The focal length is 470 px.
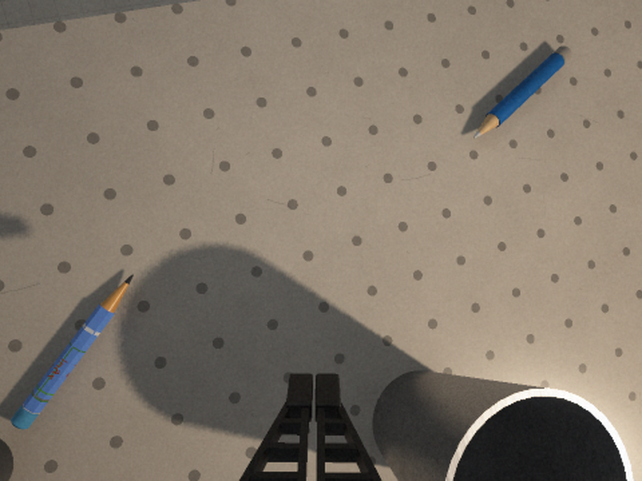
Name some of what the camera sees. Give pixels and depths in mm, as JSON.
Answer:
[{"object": "cup", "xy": [506, 445], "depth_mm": 261}, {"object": "pencil", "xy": [68, 360], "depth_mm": 242}, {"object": "marker", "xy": [524, 90], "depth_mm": 319}]

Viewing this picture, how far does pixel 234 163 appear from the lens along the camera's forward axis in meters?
0.280

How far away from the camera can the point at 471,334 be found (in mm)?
308

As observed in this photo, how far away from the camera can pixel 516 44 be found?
1.100 ft

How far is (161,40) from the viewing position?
0.275 metres

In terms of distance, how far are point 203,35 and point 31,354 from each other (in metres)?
0.205

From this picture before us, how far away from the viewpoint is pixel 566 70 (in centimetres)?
34.4

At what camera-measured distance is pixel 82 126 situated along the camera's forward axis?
261 millimetres

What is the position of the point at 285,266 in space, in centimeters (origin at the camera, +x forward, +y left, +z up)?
(28.2, 2.1, -1.6)

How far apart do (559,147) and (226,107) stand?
0.776 ft

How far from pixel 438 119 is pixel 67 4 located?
3.639 feet

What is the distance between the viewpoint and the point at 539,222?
0.327 metres

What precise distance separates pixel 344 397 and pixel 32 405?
0.550 ft

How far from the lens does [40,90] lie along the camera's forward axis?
0.258 m

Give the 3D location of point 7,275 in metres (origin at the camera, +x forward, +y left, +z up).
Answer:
(0.246, 0.166, -0.019)

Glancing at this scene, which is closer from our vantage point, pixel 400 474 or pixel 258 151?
pixel 400 474
